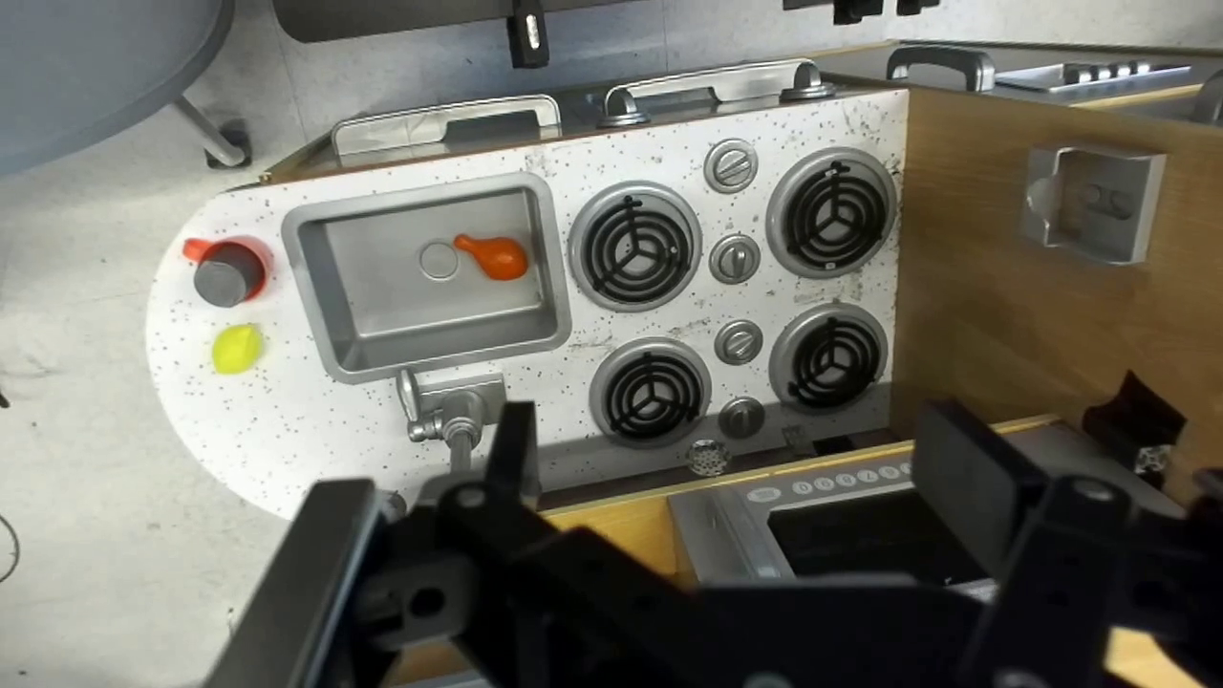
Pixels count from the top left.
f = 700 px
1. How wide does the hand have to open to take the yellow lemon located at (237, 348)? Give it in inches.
1.9 in.
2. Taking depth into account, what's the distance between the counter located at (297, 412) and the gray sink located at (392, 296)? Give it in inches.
6.1 in.
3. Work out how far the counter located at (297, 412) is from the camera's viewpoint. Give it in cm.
73.5 cm.
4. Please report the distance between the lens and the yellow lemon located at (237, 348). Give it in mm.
693 mm.
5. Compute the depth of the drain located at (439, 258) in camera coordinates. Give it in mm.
744 mm.
